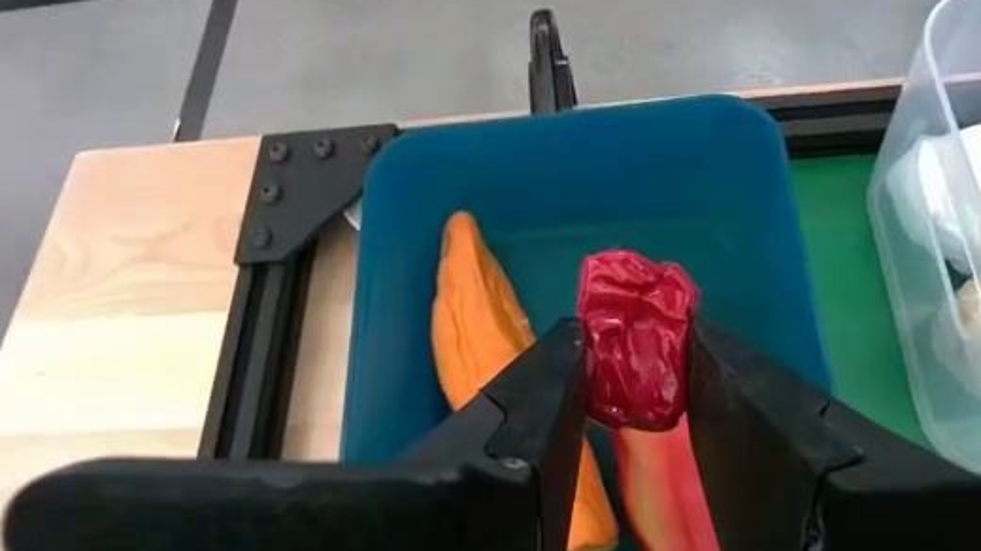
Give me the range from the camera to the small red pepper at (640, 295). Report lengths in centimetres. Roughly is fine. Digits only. 10
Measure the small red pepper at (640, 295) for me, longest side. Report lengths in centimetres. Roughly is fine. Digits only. 3
